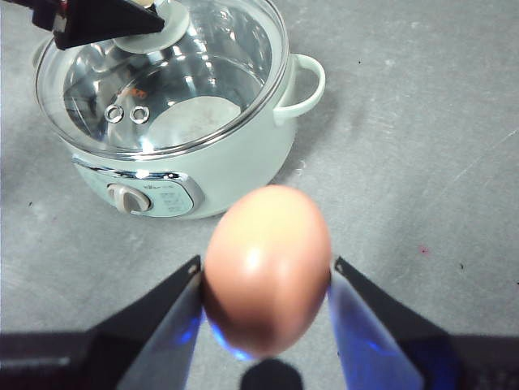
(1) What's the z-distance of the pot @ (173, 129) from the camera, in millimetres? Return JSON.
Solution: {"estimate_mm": 450}
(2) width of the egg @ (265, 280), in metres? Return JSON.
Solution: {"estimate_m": 0.040}
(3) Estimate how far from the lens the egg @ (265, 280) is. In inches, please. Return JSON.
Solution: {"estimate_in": 4.1}
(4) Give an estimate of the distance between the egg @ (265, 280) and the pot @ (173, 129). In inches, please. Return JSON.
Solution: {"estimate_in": 14.9}
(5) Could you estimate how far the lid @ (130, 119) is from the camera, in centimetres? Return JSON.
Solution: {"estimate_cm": 30.8}
